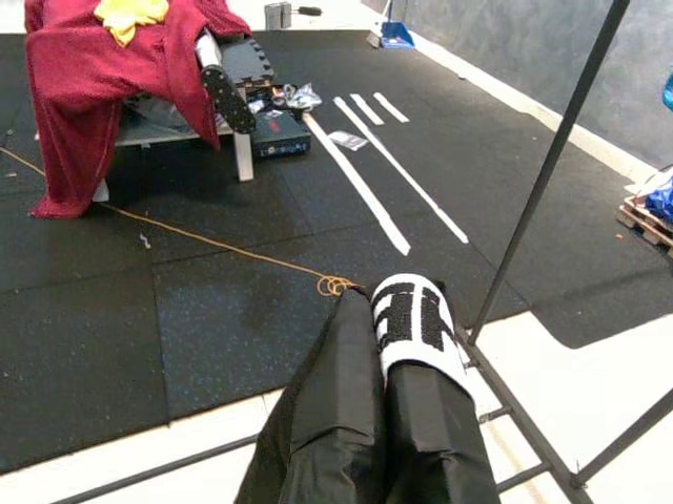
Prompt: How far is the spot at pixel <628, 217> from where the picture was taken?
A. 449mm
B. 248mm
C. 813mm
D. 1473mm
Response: D

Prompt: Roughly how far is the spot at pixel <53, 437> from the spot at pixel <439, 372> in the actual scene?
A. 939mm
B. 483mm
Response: A

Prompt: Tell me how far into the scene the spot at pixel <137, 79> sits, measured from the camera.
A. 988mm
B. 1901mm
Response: A

